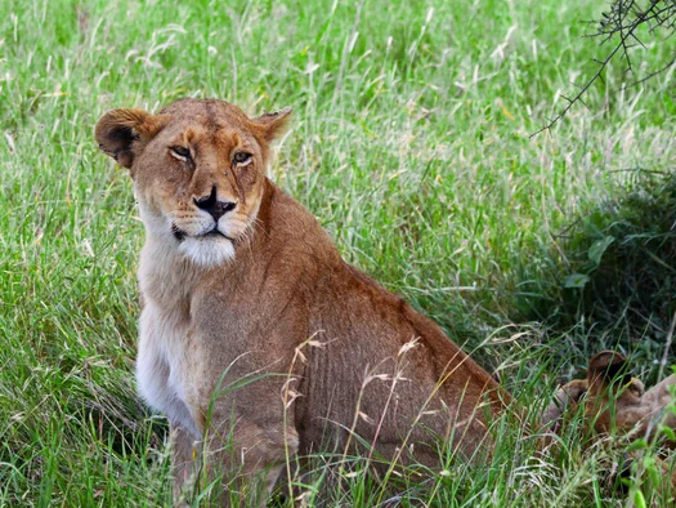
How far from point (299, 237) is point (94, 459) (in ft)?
3.22

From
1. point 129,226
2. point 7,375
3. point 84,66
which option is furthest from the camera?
point 84,66

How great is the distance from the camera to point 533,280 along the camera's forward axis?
1076 cm

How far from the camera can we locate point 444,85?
1427cm

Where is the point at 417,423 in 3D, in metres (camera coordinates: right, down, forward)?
(0.25, 0.53, 7.59)

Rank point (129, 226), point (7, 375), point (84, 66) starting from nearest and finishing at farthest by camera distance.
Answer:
point (7, 375) → point (129, 226) → point (84, 66)

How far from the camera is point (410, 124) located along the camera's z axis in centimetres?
1309

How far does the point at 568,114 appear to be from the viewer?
45.0 feet

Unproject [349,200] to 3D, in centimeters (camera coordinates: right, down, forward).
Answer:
(6, -26, 1176)

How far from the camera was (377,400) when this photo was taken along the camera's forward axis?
771 centimetres

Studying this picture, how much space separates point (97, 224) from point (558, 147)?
128 inches

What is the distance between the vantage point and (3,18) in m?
14.4

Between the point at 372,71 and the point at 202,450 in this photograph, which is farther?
the point at 372,71

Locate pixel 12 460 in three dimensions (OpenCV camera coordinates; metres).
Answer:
(-1.02, 0.65, 7.63)

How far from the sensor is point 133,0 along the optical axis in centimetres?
1537

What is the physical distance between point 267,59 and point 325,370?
6445mm

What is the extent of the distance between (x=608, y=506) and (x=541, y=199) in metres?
4.71

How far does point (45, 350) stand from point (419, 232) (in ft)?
9.45

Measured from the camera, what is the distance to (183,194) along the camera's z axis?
722cm

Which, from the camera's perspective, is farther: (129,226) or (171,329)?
(129,226)

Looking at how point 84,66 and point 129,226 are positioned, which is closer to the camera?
point 129,226

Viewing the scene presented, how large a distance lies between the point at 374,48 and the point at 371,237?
3.87 metres

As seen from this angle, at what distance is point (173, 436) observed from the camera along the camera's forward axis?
24.3 ft
